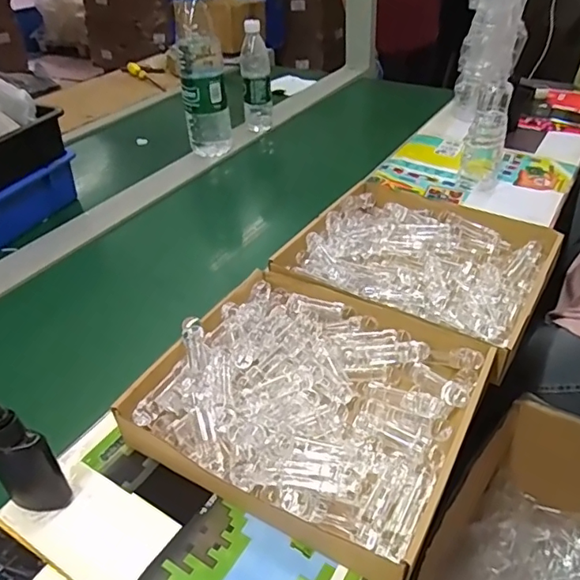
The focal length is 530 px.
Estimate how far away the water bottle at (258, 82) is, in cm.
115.0
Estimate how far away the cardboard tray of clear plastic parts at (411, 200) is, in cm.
72.9
